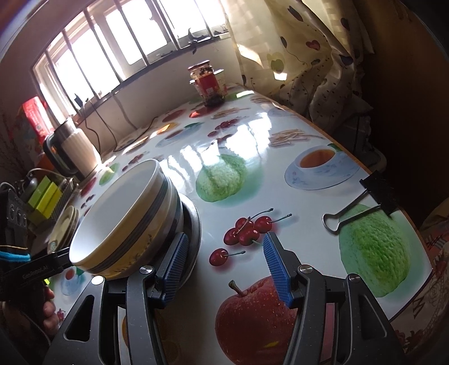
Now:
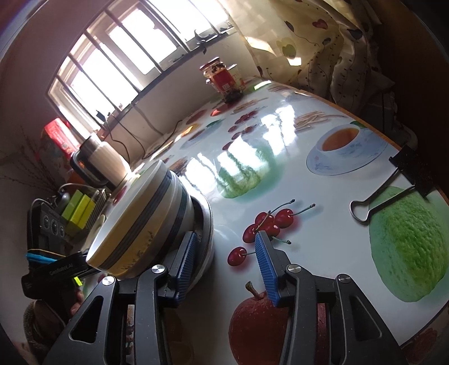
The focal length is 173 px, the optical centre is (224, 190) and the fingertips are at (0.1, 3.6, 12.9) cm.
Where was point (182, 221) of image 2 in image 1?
[177, 224]
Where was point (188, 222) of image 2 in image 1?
[180, 224]
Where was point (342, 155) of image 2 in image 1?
[317, 173]
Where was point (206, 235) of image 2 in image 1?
[196, 238]
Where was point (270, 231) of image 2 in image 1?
[251, 235]
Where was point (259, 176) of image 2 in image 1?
[239, 184]
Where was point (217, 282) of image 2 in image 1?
[200, 282]
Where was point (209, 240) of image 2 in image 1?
[198, 243]
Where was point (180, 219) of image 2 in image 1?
[176, 221]
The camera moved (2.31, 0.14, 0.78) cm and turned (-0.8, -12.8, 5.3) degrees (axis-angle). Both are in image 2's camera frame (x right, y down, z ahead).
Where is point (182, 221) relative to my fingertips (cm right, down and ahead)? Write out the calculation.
In image 1: (177, 224)
Lens distortion: small
Corrected for the turn = (177, 224) rotated by (0.8, 12.8, -5.3) degrees = (220, 223)
Parallax in x = 220 − 182 = 38 px
Pixels from centre = 220 − 224 = -4 px
Depth = (focal length × move right − pixels from centre × move ahead) ÷ parallax = (173 × 2.31 − (-4) × 0.78) ÷ 38 = (399.63 − (-3.12)) ÷ 38 = 402.75 ÷ 38 = 10.6 cm
Right of the camera ≈ -2.7 cm
Down from the camera ≈ 2.0 cm
Offset = (right, down, depth) − fingertips = (-2.7, 2.0, 10.6) − (0.1, 3.6, 12.9) = (-2.8, -1.6, -2.3) cm
Between the fingers? no
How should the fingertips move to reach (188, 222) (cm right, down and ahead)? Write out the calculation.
In image 1: (180, 224)
Lens distortion: small
Corrected for the turn = (180, 224) rotated by (0.8, 12.8, -5.3) degrees = (223, 223)
Parallax in x = 223 − 188 = 35 px
Pixels from centre = 223 − 224 = -1 px
Depth = (focal length × move right − pixels from centre × move ahead) ÷ parallax = (173 × 2.31 − (-1) × 0.78) ÷ 35 = (399.63 − (-0.78)) ÷ 35 = 400.41 ÷ 35 = 11.4 cm
Right of the camera = (x − centre x) × depth ÷ focal length = (188 − 224) × 11.4 ÷ 173 = -2.4 cm
Down from the camera = (y − centre y) × depth ÷ focal length = (222 − 190) × 11.4 ÷ 173 = 2.1 cm
Offset = (right, down, depth) − fingertips = (-2.4, 2.1, 11.4) − (0.1, 3.6, 12.9) = (-2.5, -1.5, -1.5) cm
Between the fingers? no
